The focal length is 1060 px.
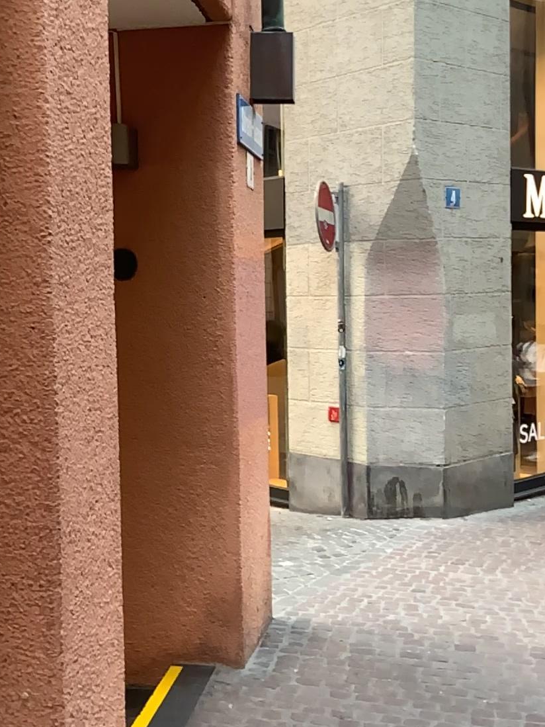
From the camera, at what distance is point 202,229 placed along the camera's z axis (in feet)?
14.5

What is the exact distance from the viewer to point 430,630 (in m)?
5.07

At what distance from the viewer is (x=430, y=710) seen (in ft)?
13.3

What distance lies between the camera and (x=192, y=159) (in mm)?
4397

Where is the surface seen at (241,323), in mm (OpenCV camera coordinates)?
(-131, -170, 4467)

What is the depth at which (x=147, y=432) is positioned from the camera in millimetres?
4578

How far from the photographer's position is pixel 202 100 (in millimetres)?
4355

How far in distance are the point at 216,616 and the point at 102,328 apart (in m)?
2.55

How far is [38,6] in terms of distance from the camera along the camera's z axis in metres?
2.08

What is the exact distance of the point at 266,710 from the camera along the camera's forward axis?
13.2 feet

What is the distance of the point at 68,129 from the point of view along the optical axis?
218 centimetres

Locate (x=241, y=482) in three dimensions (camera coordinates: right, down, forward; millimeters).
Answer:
(-134, 511, 4575)

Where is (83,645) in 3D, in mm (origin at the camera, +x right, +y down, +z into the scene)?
(-388, 578, 2163)
